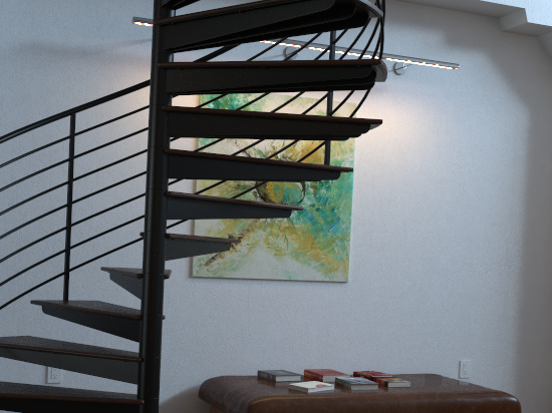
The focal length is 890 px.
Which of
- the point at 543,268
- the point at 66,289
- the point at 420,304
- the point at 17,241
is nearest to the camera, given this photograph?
the point at 66,289

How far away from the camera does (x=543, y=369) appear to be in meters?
6.56

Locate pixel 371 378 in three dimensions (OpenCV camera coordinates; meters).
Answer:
(0.60, 1.08, 5.51)

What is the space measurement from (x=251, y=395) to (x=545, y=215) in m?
2.91

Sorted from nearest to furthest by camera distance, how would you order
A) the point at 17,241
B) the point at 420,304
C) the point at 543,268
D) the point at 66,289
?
the point at 66,289
the point at 17,241
the point at 420,304
the point at 543,268

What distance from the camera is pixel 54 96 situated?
5302 mm

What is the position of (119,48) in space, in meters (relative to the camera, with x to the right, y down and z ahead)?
(-0.94, -0.95, 5.46)

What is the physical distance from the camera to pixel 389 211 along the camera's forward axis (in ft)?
20.1

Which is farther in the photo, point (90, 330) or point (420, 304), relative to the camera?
point (420, 304)

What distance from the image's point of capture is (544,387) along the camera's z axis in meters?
6.56

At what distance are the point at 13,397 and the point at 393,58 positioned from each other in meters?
3.27

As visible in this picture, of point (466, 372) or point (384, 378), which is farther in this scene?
point (466, 372)

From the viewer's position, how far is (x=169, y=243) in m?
4.07

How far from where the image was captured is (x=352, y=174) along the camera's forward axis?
236 inches

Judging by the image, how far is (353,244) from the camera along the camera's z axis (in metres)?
6.00

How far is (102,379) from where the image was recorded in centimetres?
534

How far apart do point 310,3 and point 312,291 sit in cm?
274

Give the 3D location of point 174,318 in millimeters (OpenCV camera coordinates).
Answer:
(-636, 698, 5522)

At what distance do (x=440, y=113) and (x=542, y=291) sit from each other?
1.55 metres

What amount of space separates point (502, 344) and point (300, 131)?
3134mm

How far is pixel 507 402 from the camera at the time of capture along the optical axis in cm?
534

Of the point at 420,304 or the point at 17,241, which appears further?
the point at 420,304

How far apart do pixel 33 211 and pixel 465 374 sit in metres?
3.20
